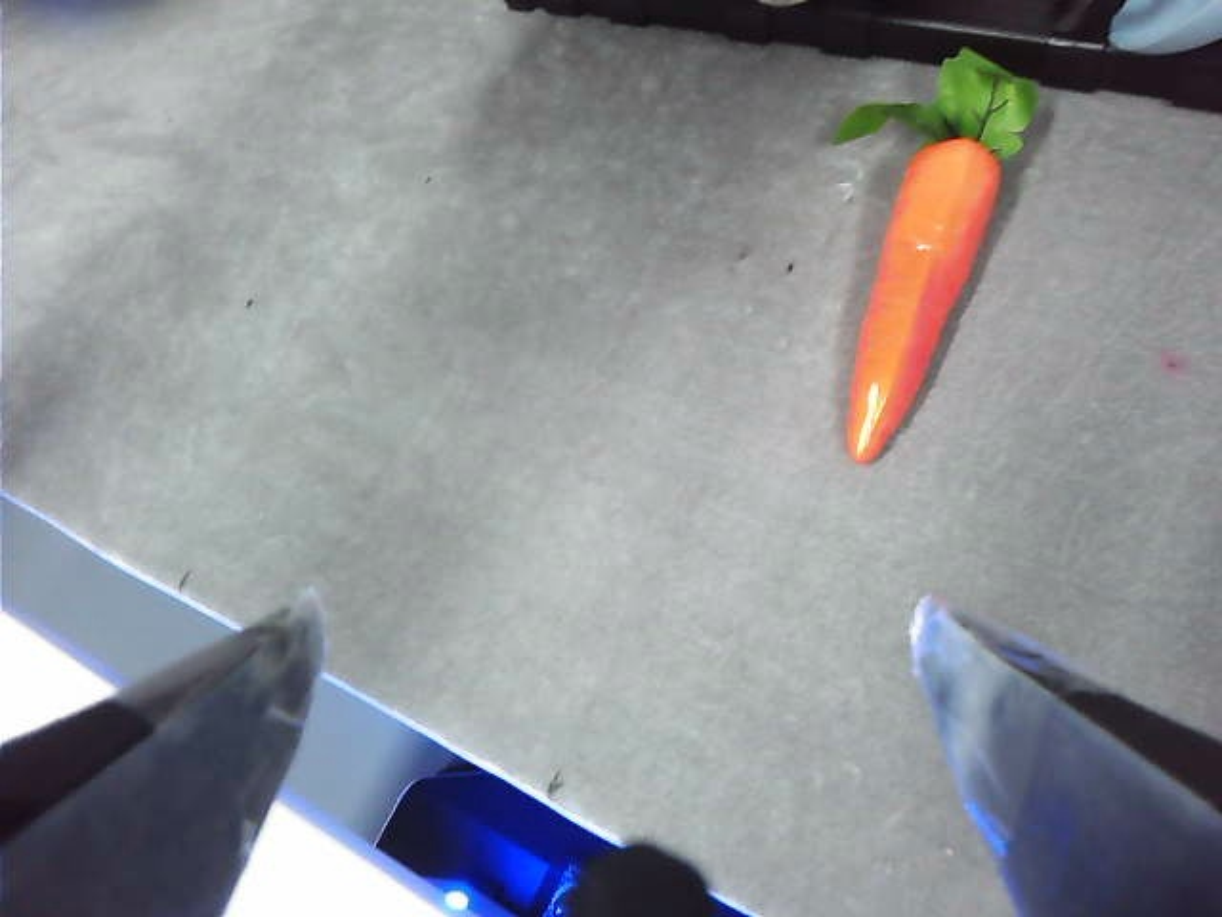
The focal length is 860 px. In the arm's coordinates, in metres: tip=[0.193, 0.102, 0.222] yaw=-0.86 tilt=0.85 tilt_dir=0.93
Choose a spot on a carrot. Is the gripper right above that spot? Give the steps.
Carrot: at (921, 289)
Where the gripper would land: (757, 772)
Gap right in the image ≈ 0.080 m
Gap up in the image ≈ 0.177 m
Image right, in the arm's axes = (cos(yaw), sin(yaw)) = (cos(-0.86), sin(-0.86)) = (0.652, -0.758)
Image up, in the arm's axes = (-sin(yaw), cos(yaw)) = (0.758, 0.652)
Move = gap right × image right + gap up × image up = 0.080 × (0.652, -0.758) + 0.177 × (0.758, 0.652) = (0.186, 0.055) m
Goal = tip + move = (0.193, 0.102) + (0.186, 0.055) = (0.379, 0.157) m
Length of the move = √(0.186² + 0.055²) = 0.194 m
Lined up (within 0.02 m)? 0.194 ≥ 0.02, so no
